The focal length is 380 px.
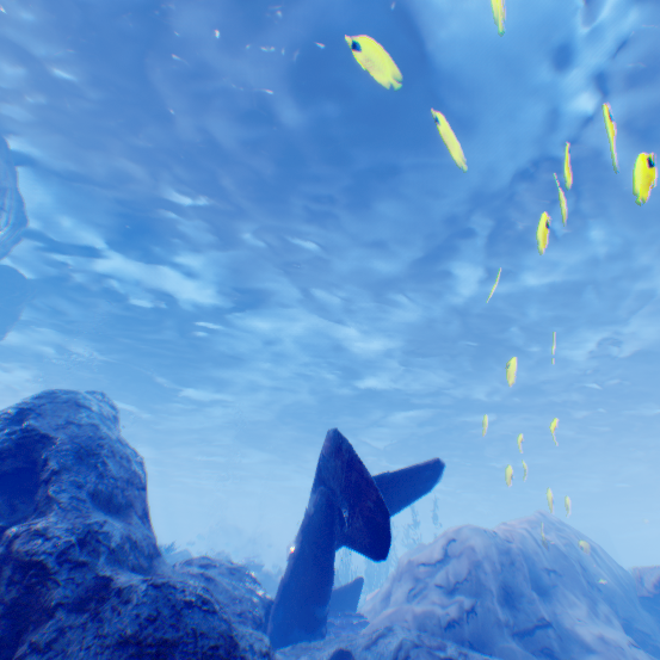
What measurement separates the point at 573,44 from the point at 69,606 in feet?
42.2

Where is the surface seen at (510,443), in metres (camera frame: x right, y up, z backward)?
(14.37, -8.99, -29.85)

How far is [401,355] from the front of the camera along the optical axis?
2018 cm

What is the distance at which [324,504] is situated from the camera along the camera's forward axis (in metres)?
6.31

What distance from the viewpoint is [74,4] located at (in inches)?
348

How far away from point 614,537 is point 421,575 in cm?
7620

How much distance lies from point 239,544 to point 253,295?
46.7 meters

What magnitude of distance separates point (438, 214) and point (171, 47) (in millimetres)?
8649

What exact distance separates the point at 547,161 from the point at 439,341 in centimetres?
981

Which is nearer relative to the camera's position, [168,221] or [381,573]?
[168,221]

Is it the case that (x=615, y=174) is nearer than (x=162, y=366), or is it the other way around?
(x=615, y=174)

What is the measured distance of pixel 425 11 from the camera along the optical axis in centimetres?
821

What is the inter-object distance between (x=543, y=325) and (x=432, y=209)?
28.4 ft

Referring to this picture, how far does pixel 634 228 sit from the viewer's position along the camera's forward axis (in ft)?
40.2

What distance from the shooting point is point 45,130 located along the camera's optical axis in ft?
37.7

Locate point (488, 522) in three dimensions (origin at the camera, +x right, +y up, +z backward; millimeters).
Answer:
(25244, -30394, -59736)

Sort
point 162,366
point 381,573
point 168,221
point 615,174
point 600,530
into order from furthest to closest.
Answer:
point 600,530 → point 381,573 → point 162,366 → point 168,221 → point 615,174

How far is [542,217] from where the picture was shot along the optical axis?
11.7 feet

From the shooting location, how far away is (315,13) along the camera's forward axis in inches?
333

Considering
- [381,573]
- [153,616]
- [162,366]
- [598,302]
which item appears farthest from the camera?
[381,573]

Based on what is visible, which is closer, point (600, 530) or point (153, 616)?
point (153, 616)

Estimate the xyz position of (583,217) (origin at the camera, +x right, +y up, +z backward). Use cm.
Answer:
(828, 367, -1212)

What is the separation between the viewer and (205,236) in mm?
14415
